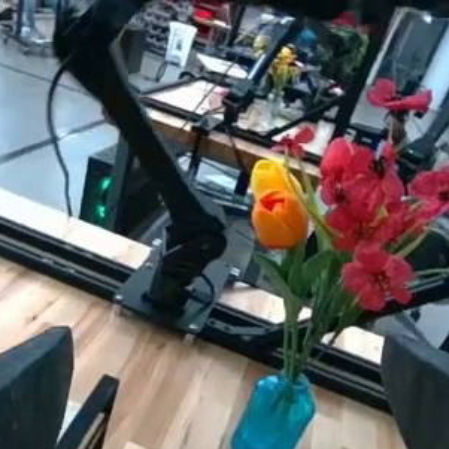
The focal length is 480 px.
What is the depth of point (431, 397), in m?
0.088
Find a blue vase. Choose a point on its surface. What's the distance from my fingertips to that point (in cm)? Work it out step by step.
Where the fingertips would meet: pixel (235, 356), depth ≈ 11.0 cm
Blue vase: pixel (276, 425), depth ≈ 46.8 cm
Forward = object depth - fingertip depth = 46.8 - 11.0 = 35.8 cm
Right of the fingertips ≈ 7.3 cm
Down from the fingertips ≈ 13.0 cm
Straight-line distance = √(forward² + right² + down²) = √(35.8² + 7.3² + 13.0²) = 38.8 cm
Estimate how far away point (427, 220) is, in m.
0.275
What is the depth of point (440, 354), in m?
0.092
